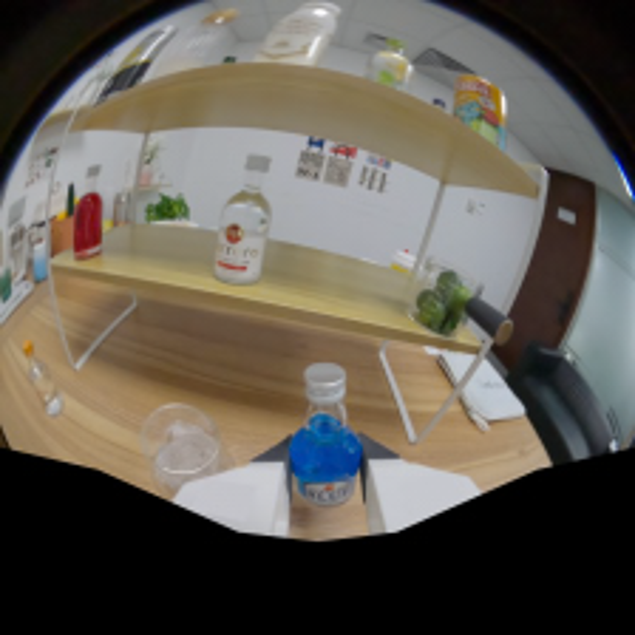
viewer distance to the red-and-white label at (242, 239): 0.161 m
measured depth of the wooden shelf at (287, 290): 0.193 m
the small green plant at (168, 208) distance from viewpoint: 1.095 m
the spot at (486, 364) / the small green plant at (168, 208) distance: 1.554 m
